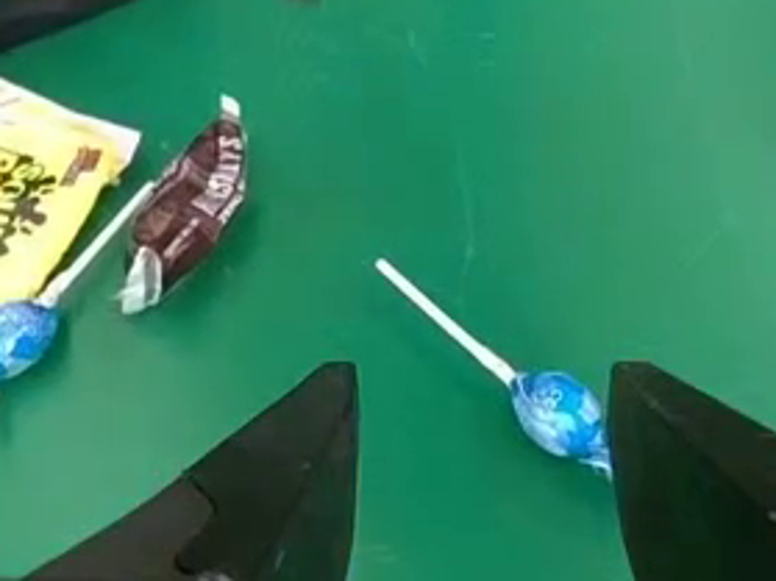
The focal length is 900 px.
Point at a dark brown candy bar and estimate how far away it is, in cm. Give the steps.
Position in the image: (184, 215)
Edges: (124, 312), (240, 126)
Size in the image = sqrt((240 - 124)^2 + (312 - 126)^2) = 219 px
True size: about 6.6 cm
Distance = focal length * true size / size in the image = 900 * 6.6 / 219 = 27.1 cm
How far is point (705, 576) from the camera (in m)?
0.08
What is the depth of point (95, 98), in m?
0.32
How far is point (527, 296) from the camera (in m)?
0.26
